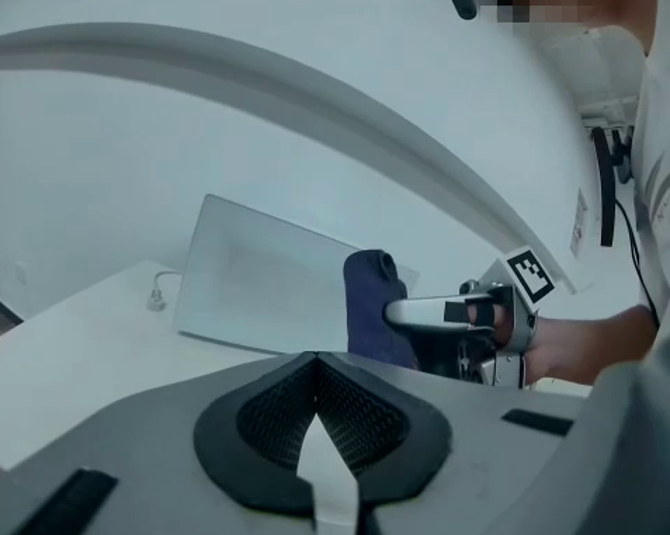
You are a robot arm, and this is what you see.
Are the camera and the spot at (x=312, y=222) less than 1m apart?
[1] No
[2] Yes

2

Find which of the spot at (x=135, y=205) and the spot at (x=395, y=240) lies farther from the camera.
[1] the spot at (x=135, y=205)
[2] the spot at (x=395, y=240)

2

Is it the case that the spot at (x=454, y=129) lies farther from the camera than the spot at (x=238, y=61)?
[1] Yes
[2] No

1

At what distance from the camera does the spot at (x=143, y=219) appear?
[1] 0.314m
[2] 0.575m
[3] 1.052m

2

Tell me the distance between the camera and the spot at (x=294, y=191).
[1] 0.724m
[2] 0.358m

1

